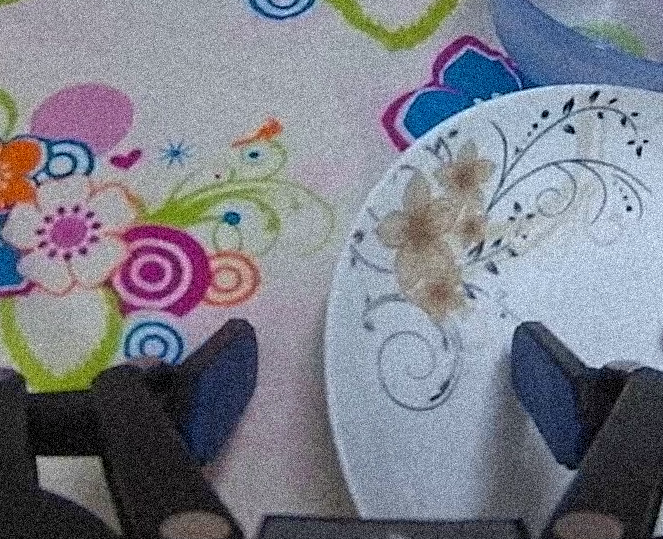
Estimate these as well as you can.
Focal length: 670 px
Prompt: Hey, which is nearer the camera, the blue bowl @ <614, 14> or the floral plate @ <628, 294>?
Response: The floral plate

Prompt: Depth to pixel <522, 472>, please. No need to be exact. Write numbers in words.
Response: Fifteen centimetres

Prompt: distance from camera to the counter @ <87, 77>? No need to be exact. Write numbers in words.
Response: Twenty-one centimetres

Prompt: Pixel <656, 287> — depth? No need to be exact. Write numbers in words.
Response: Eighteen centimetres

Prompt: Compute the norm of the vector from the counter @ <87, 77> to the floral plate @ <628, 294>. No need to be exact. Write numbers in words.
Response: Nineteen centimetres

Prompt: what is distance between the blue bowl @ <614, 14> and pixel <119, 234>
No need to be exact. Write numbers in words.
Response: Twenty-one centimetres

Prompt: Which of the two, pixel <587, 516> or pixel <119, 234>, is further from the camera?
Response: Pixel <119, 234>

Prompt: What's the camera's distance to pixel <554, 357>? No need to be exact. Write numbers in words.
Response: Thirteen centimetres

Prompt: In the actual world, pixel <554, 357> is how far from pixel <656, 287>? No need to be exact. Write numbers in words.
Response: Eight centimetres

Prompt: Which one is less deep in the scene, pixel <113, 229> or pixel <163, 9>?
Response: Pixel <113, 229>

